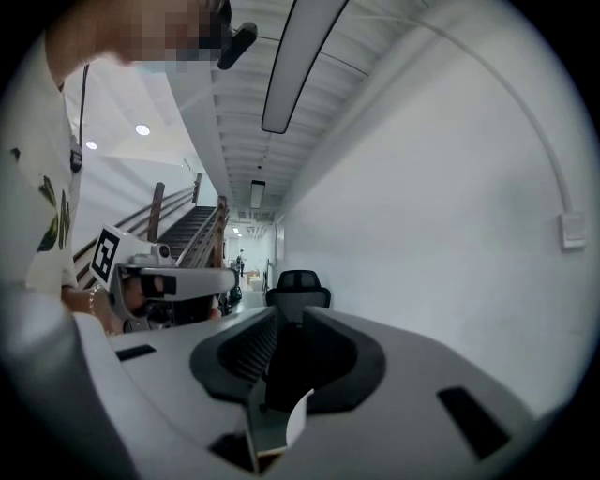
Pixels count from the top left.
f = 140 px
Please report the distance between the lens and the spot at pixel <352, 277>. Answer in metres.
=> About 0.92 meters
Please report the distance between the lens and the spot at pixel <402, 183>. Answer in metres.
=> About 0.57 meters
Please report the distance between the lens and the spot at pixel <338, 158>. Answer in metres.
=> About 1.09 meters
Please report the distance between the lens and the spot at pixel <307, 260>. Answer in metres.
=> About 1.73 meters
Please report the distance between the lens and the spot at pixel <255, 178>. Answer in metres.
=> About 2.33 meters
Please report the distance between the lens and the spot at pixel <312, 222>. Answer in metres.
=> About 1.61 meters
